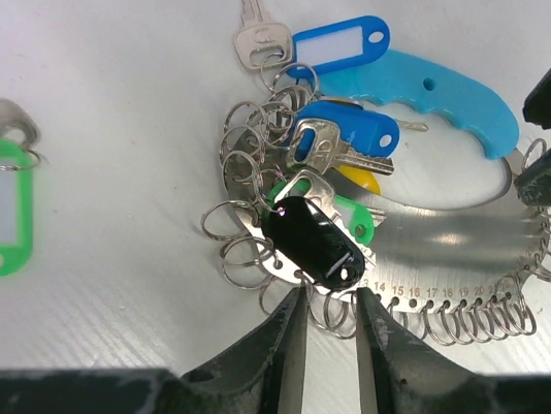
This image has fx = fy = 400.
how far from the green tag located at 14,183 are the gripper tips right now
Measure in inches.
4.7 in
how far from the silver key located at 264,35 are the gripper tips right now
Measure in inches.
4.7 in
